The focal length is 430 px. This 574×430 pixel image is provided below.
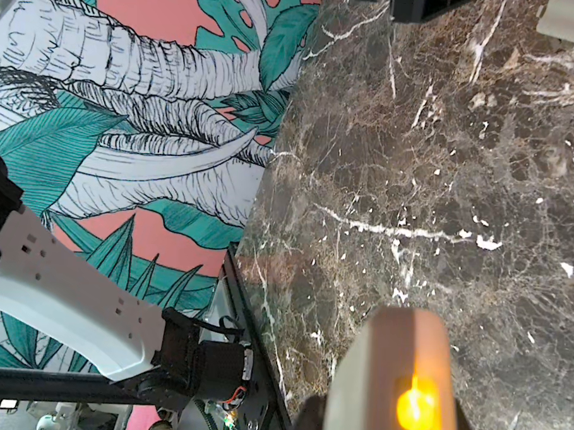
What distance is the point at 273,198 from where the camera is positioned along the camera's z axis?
0.685 m

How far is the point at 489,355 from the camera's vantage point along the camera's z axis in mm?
236

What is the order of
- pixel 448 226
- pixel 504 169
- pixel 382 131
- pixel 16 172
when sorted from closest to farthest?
pixel 504 169 < pixel 448 226 < pixel 382 131 < pixel 16 172

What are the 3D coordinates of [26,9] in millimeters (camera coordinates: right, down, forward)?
(-366, -284, 684)

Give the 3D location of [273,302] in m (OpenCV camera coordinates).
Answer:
(-0.011, 0.104, 0.577)

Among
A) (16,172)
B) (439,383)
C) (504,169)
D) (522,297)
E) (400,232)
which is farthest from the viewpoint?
(16,172)

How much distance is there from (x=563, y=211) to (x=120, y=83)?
70.4 cm

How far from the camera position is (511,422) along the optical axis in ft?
0.703

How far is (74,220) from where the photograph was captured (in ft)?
2.605

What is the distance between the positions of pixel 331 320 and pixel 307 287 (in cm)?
7.7

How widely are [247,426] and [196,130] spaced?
1.521 ft

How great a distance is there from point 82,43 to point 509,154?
26.80 inches

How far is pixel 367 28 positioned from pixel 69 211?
22.35 inches

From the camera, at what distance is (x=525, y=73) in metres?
0.249

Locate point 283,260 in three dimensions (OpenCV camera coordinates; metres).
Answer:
(0.001, 0.055, 0.583)

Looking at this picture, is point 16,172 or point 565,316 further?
point 16,172

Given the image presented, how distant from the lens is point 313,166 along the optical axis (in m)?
0.560

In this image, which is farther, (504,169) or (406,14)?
(504,169)

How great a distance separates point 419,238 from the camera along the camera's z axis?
320 millimetres

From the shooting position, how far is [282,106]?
32.03 inches

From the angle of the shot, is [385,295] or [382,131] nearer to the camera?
[385,295]

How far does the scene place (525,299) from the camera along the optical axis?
0.219m
